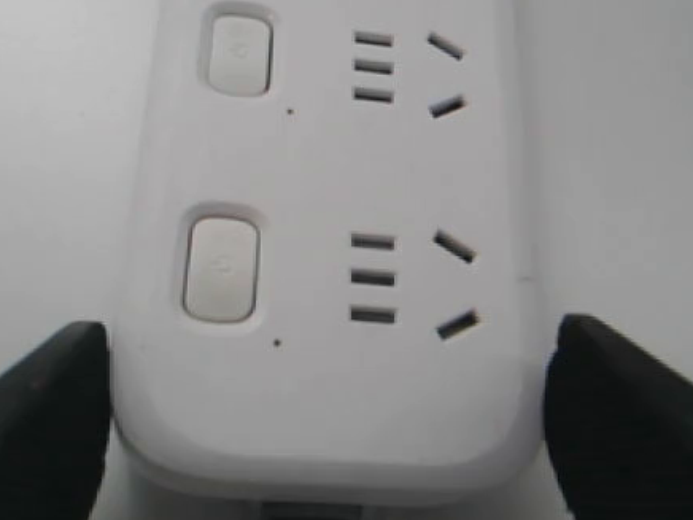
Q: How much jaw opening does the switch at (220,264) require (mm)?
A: Roughly 10 millimeters
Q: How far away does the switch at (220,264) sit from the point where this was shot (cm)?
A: Roughly 11.7 centimeters
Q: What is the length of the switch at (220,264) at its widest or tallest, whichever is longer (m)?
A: Roughly 0.016 meters
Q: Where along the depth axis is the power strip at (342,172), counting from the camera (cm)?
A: Roughly 12.6 centimeters
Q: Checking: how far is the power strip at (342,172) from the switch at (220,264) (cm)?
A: Roughly 2.5 centimeters
